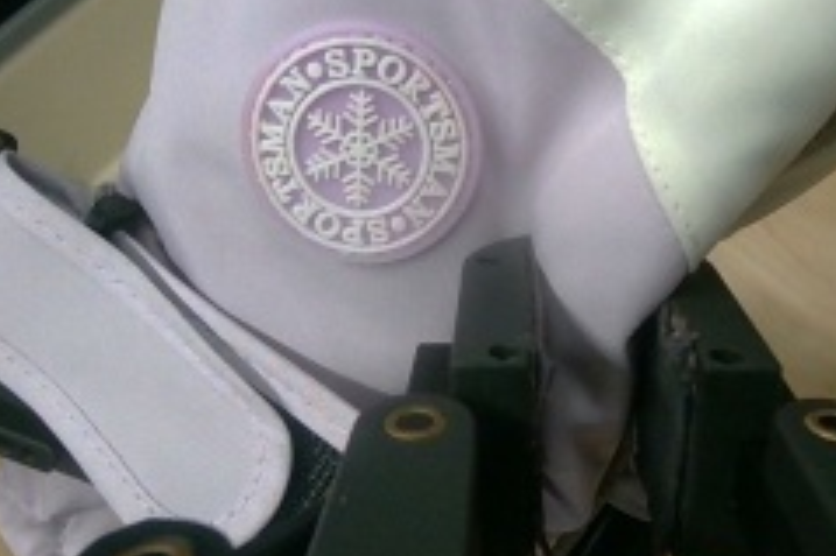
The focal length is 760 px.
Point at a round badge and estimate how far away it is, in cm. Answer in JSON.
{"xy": [362, 148], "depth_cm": 9.2}
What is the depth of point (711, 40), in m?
0.082
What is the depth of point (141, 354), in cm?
10.1
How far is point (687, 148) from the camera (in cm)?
8.4
